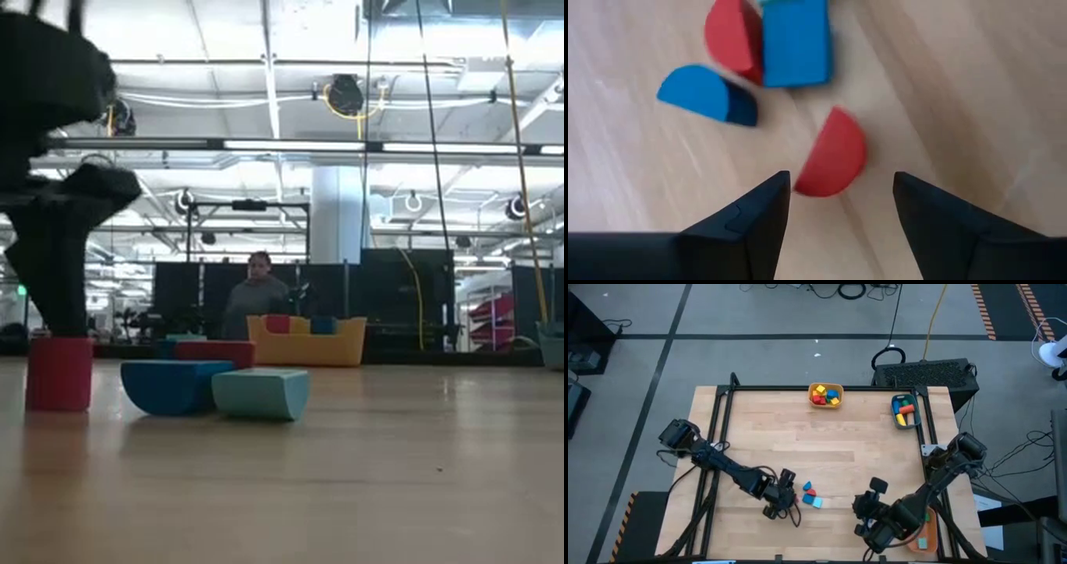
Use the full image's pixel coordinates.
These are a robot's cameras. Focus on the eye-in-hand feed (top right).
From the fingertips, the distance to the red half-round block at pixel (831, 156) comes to 15 mm.
